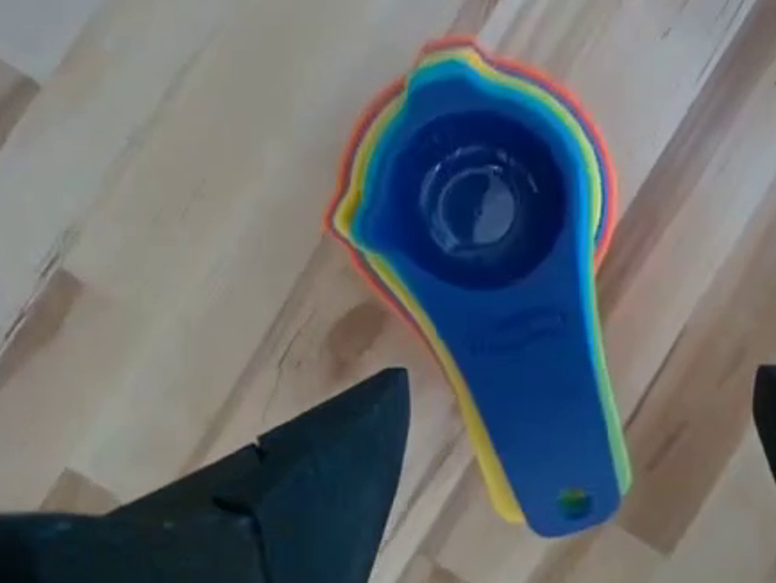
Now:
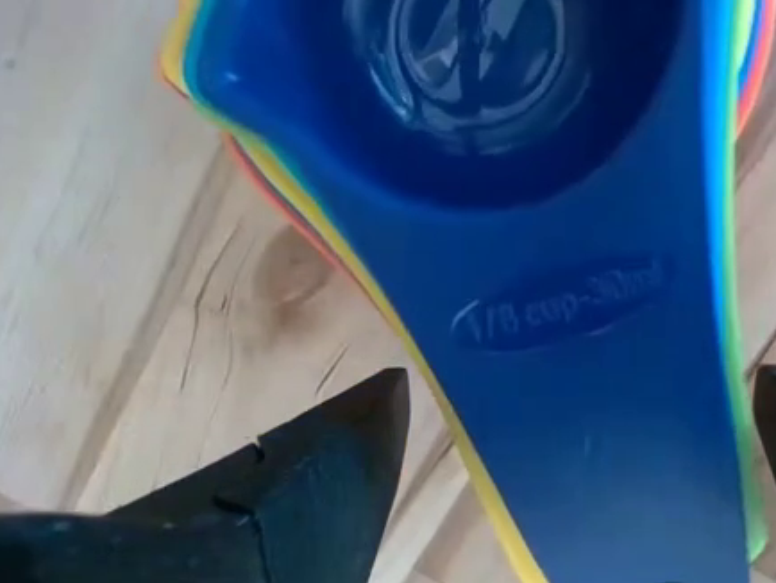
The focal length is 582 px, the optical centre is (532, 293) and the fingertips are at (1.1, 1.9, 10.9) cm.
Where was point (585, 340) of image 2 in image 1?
[527, 347]
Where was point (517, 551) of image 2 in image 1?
[497, 481]
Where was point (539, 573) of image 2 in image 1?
[510, 492]
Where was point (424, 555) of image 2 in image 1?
[426, 537]
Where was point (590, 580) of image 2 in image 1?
[534, 485]
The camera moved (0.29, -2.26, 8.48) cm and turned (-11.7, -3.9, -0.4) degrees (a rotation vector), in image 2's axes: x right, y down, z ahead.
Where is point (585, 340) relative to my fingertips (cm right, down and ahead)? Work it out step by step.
In image 1: (527, 347)
Lens distortion: small
Without the rotation = (527, 347) rotated by (11.7, 3.9, 0.4) degrees = (567, 228)
Disparity in y = 228 - 340 = -112 px
Pixels from centre = 228 - 293 = -65 px
Depth = (focal length * move down - pixels from centre * move ahead) / disparity = (582 * (-2.26) - (-65) * 8.48) / (-112) = (-1315.32 - (-551.2)) / (-112) = -764.12 / (-112) = 6.8 cm
Right of the camera = (x - centre x) * depth / focal length = (585 - 532) * 6.8 / 582 = 0.6 cm
Down from the camera = (y - centre y) * depth / focal length = (340 - 293) * 6.8 / 582 = 0.5 cm
Offset = (right, down, depth) - fingertips = (0.6, 0.5, 6.8) - (1.1, 1.9, 10.9) = (-0.5, -1.4, -4.1) cm
Is that point where the fingertips would close? no
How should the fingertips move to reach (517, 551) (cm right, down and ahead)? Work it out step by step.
In image 1: (497, 481)
Lens distortion: small
Without the rotation = (497, 481) rotated by (11.7, 3.9, 0.4) degrees = (537, 356)
Disparity in y = 356 - 551 = -195 px
Pixels from centre = 356 - 293 = 63 px
Depth = (focal length * move down - pixels from centre * move ahead) / disparity = (582 * (-2.26) - 63 * 8.48) / (-195) = (-1315.32 - 534.24) / (-195) = -1849.56 / (-195) = 9.5 cm
Right of the camera = (x - centre x) * depth / focal length = (517 - 532) * 9.5 / 582 = -0.2 cm
Down from the camera = (y - centre y) * depth / focal length = (551 - 293) * 9.5 / 582 = 4.2 cm
Offset = (right, down, depth) - fingertips = (-0.2, 4.2, 9.5) - (1.1, 1.9, 10.9) = (-1.3, 2.3, -1.4) cm
Is that point where the fingertips would close? maybe
